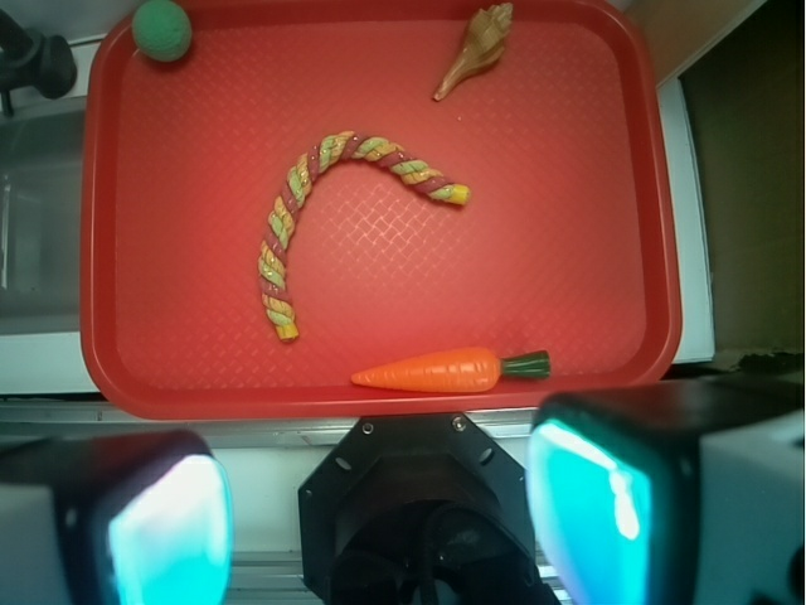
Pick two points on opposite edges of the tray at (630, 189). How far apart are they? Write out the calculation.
True span ≈ 41.1 cm
Edges: (83, 209), (669, 209)
Apparent span = 669 - 83 = 586 px
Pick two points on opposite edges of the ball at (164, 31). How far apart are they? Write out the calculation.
True span ≈ 4.2 cm
Edges: (132, 31), (192, 31)
Apparent span = 192 - 132 = 60 px
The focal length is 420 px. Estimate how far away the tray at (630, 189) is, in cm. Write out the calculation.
Depth = focal length * true span / apparent span = 420 * 41.1 / 586 = 29.5 cm
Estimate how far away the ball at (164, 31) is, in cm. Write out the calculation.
Depth = focal length * true span / apparent span = 420 * 4.2 / 60 = 29.4 cm
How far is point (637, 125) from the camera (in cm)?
29.2
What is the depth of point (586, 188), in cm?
29.4
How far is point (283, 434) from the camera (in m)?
0.285
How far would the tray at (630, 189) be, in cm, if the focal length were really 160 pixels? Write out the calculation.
Depth = focal length * true span / apparent span = 160 * 41.1 / 586 = 11.2 cm
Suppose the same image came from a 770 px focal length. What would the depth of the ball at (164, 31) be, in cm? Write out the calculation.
Depth = focal length * true span / apparent span = 770 * 4.2 / 60 = 53.9 cm
